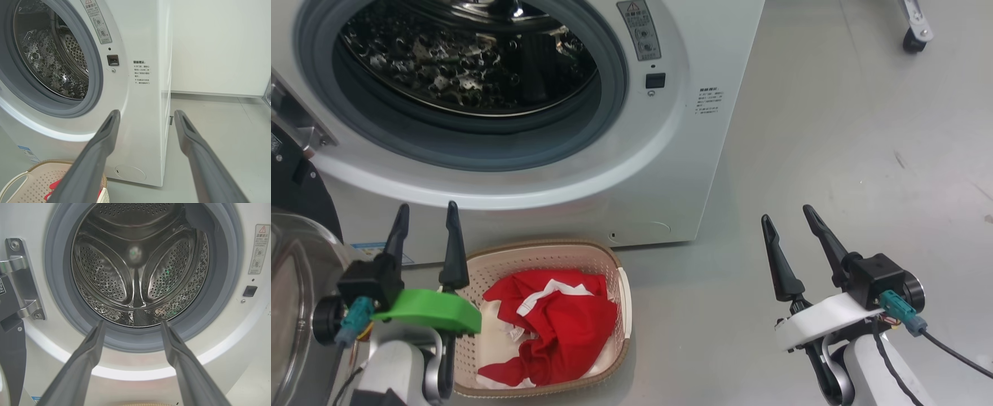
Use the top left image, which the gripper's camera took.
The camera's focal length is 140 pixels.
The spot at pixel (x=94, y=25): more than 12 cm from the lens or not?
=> yes
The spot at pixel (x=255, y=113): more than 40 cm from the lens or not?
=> yes
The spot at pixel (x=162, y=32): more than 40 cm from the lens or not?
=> no
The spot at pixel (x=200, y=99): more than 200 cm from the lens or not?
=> no
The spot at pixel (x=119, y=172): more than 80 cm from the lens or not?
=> no
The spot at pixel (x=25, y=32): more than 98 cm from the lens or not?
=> no
